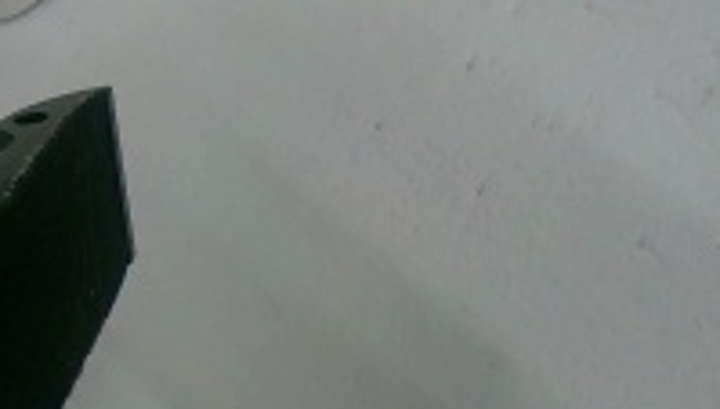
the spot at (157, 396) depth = 169 millimeters.
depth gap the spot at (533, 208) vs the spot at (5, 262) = 102 millimeters.
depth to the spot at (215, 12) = 203 millimeters.
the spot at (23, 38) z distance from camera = 202 millimeters.
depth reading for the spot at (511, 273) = 176 millimeters.
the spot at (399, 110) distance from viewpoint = 191 millimeters.
